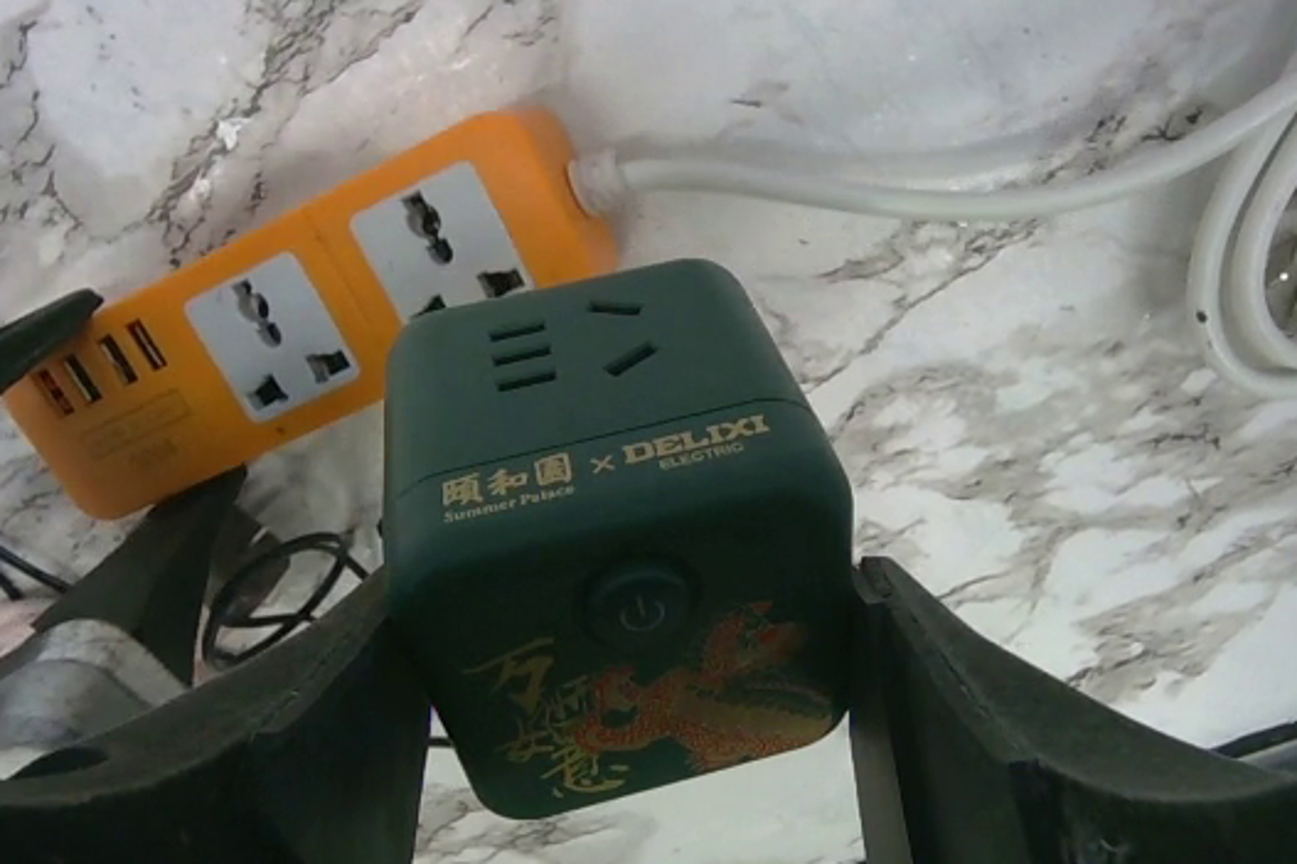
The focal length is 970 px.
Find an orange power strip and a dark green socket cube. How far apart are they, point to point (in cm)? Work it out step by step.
Orange power strip: at (259, 345), depth ≈ 23.4 cm
Dark green socket cube: at (621, 525), depth ≈ 10.8 cm
Difference in the image plane ≈ 10.5 cm
Depth difference = 23.4 − 10.8 = 12.6 cm
Straight-line distance = √(difference in the image plane² + depth difference²) = √(10.5² + 12.6²) = 16.4 cm
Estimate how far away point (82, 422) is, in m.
0.25
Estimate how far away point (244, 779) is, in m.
0.07
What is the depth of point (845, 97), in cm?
23.9
